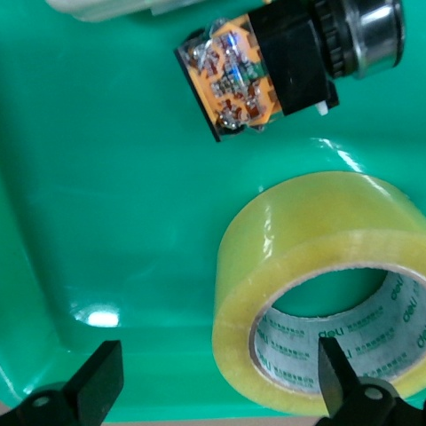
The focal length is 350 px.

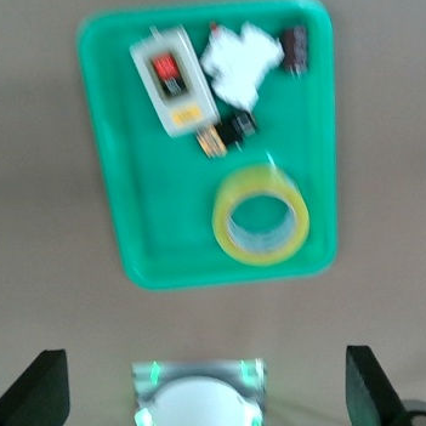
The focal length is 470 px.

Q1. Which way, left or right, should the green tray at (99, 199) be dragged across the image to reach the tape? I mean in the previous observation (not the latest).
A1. Right

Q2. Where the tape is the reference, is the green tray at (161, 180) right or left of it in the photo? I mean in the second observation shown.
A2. Left

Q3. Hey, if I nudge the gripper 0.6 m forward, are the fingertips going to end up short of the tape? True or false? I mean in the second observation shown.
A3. False

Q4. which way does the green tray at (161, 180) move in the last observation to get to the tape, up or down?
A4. Down

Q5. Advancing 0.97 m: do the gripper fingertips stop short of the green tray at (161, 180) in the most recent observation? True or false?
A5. False

